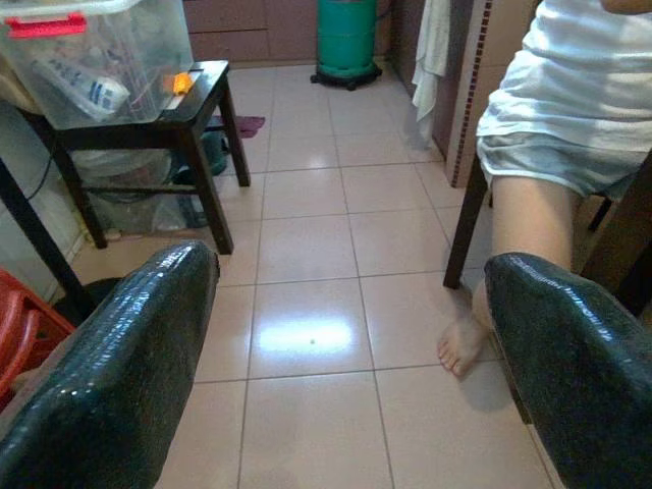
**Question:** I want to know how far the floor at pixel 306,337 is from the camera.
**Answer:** Around 0.969 metres.

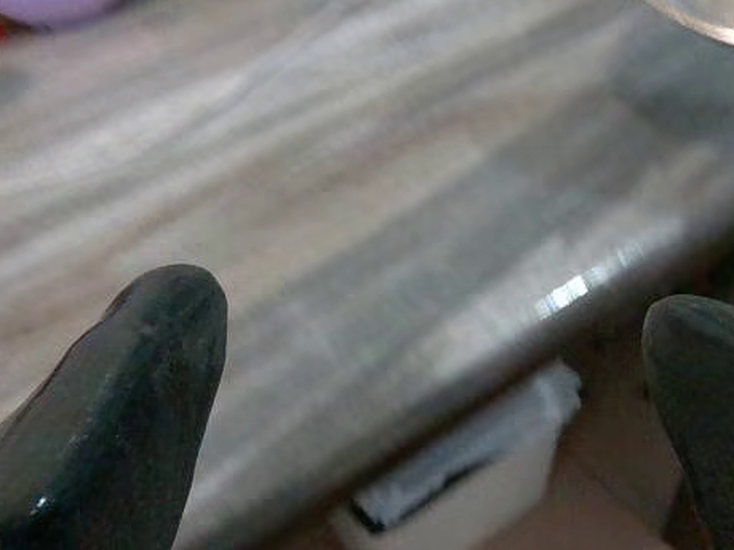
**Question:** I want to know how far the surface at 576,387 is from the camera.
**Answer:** Around 0.765 metres.

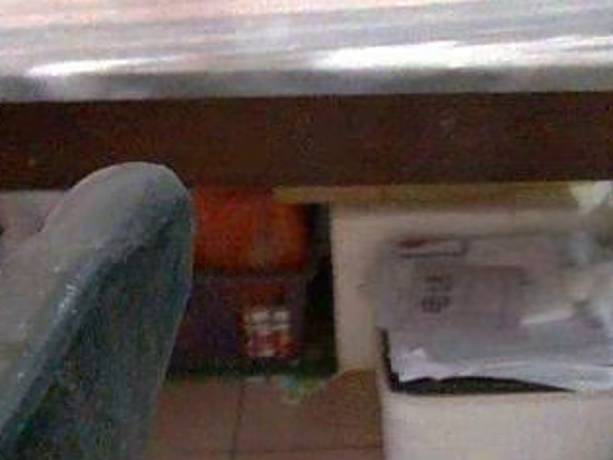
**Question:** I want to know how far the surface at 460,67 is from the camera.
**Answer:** Around 0.383 metres.

